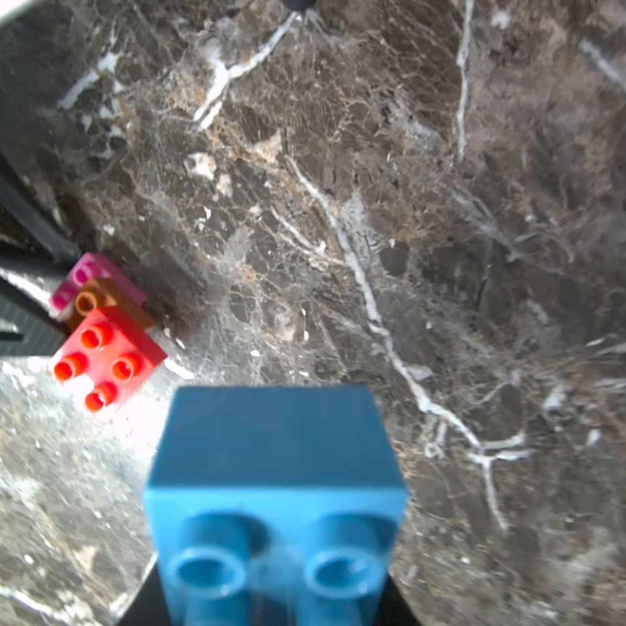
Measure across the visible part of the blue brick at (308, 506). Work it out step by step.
Actual size ≈ 3.9 cm
Edges: (145, 506), (405, 506)
Size in the image = 405 - 145 = 260 px
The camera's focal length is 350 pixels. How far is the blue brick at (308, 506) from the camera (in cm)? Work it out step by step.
Depth = focal length × actual size / size in the image = 350 × 3.9 / 260 = 5.2 cm
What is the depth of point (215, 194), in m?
0.187
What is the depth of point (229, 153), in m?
0.184
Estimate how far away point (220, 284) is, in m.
0.192
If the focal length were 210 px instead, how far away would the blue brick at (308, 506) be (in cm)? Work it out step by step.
Depth = focal length × actual size / size in the image = 210 × 3.9 / 260 = 3.1 cm
